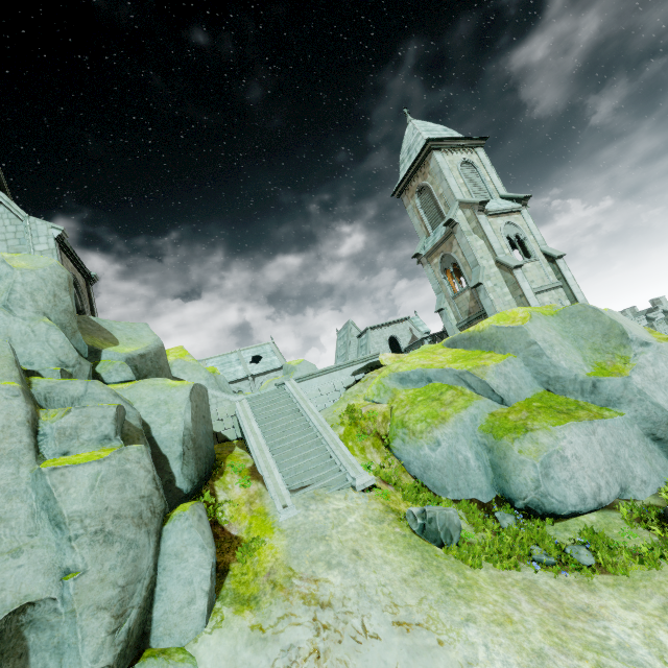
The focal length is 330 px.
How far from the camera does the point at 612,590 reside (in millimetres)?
7969

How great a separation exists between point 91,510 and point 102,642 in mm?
2066

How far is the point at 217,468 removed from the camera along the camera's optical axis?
11344 mm

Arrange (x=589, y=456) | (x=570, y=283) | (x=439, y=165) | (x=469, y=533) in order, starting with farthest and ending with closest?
1. (x=439, y=165)
2. (x=570, y=283)
3. (x=589, y=456)
4. (x=469, y=533)

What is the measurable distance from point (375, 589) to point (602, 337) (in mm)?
12253

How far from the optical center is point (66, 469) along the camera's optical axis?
6121mm

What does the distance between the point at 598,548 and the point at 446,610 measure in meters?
5.11

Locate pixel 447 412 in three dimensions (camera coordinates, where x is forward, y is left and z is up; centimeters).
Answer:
(1262, -428, -298)

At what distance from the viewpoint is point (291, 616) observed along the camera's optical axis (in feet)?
23.2

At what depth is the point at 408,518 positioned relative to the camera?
9398 mm

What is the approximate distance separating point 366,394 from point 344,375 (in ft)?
7.64

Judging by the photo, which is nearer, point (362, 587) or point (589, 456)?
point (362, 587)

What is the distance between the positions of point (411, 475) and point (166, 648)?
8.55m

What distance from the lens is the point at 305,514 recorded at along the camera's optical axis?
32.2ft

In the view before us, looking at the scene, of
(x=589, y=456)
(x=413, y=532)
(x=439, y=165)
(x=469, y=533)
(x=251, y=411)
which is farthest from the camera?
(x=439, y=165)

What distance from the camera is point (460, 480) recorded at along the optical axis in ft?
37.8

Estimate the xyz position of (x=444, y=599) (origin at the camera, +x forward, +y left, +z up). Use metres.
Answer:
(7.35, -2.42, -5.84)

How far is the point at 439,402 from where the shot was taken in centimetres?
1344

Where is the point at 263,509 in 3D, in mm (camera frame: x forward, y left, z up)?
(10195, 2151, -5368)

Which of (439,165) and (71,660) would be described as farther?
(439,165)

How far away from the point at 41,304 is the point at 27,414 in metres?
4.72

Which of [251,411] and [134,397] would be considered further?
[251,411]

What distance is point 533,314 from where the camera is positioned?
14.6 meters
